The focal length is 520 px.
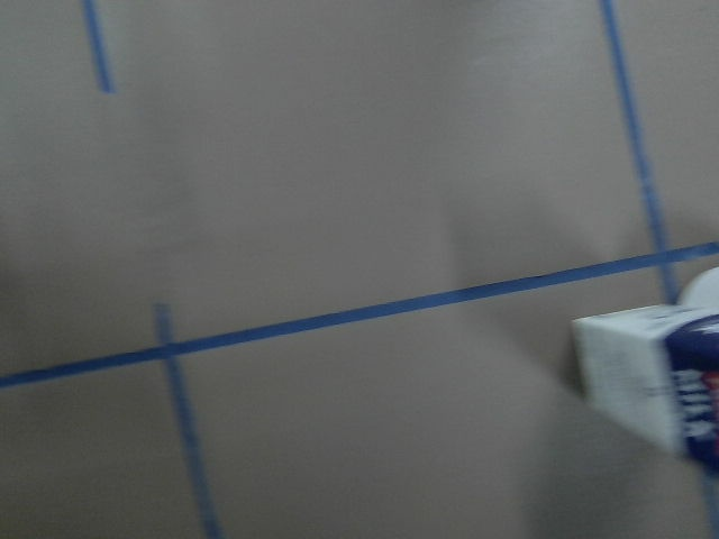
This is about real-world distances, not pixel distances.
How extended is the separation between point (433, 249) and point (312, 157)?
119 mm

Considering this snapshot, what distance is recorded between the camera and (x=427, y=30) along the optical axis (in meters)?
0.405

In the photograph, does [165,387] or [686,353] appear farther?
[165,387]

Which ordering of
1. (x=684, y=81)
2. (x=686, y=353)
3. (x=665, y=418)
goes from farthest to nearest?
(x=684, y=81) > (x=665, y=418) > (x=686, y=353)

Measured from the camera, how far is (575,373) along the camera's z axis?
0.413 m

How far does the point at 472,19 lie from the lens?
405 millimetres

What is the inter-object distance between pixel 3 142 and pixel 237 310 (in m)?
0.226

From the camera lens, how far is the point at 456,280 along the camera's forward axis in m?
0.411

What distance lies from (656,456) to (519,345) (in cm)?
14.1

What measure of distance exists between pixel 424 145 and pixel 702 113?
0.220m

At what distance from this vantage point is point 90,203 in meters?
0.409

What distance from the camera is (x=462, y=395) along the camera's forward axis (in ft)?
1.357

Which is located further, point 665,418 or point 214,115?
point 214,115

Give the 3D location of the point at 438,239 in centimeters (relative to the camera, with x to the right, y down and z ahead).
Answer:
(6.2, -2.6, 41.0)

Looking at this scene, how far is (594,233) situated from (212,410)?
33.2 centimetres

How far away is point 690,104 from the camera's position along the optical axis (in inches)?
16.05

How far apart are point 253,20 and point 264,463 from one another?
1.139 ft

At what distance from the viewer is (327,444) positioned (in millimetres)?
414

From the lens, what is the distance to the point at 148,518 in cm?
41.6

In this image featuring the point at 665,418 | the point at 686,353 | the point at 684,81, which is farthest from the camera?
the point at 684,81

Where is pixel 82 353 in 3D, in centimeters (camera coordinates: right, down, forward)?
(-21.9, 6.4, 41.3)

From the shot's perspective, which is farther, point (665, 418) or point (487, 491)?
point (487, 491)

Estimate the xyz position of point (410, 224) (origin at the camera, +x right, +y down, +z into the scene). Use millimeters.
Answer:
(40, -38, 410)
